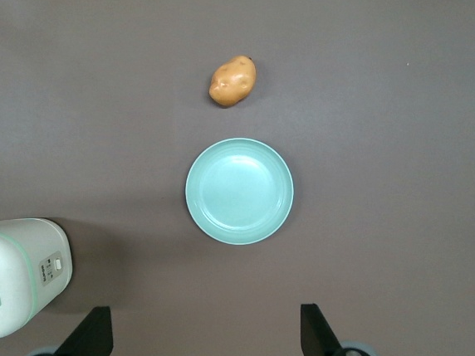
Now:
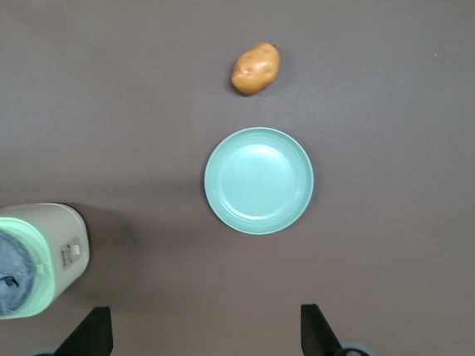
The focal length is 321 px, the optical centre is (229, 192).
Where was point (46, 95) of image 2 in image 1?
[27, 111]
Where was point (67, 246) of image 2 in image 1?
[48, 260]
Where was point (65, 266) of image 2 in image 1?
[45, 281]
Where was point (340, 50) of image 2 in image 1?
[315, 61]
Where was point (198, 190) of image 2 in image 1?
[180, 202]
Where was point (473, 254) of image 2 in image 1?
[456, 258]
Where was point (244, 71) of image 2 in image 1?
[221, 84]
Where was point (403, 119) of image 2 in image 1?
[380, 126]
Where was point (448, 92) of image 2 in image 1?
[421, 99]
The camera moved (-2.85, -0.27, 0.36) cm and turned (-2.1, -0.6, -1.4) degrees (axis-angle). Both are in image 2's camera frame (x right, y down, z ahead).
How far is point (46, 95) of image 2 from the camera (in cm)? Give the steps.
Match in image 1: (27, 111)
Lens distortion: small
Without the rotation = (27, 111) rotated by (2.1, 0.6, 1.4) degrees = (32, 94)
Disparity in x = 32 - 46 = -14 px
Pixels from centre = 32 - 229 = -197 px
Depth = (focal length * move right - pixels from centre * move ahead) / disparity = (321 * (-2.85) - (-197) * 0.36) / (-14) = (-914.85 - (-70.92)) / (-14) = -843.93 / (-14) = 60.3 cm
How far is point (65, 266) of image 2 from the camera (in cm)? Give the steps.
Match in image 1: (45, 281)
Lens distortion: small
Without the rotation = (45, 281) rotated by (2.1, 0.6, 1.4) degrees = (49, 264)
Disparity in x = 49 - 65 = -16 px
Pixels from centre = 49 - 229 = -180 px
Depth = (focal length * move right - pixels from centre * move ahead) / disparity = (321 * (-2.85) - (-180) * 0.36) / (-16) = (-914.85 - (-64.8)) / (-16) = -850.05 / (-16) = 53.1 cm
